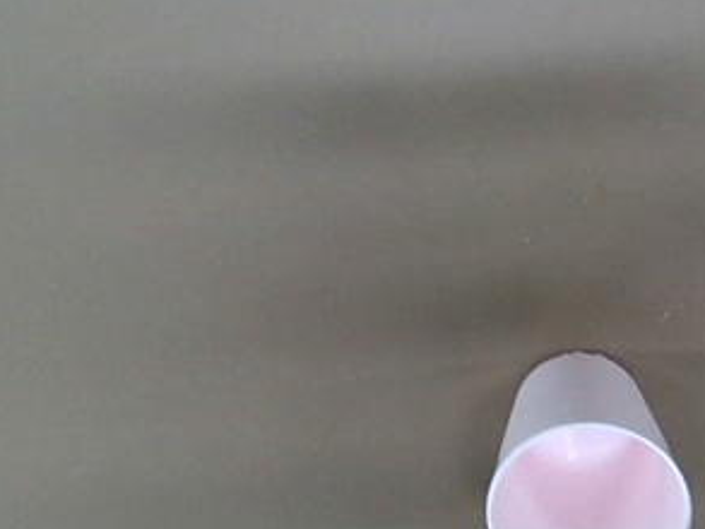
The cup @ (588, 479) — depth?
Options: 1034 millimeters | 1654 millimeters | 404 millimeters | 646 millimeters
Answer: 404 millimeters
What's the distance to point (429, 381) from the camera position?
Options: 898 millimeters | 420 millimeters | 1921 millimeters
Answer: 420 millimeters
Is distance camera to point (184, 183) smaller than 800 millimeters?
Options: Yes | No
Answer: Yes
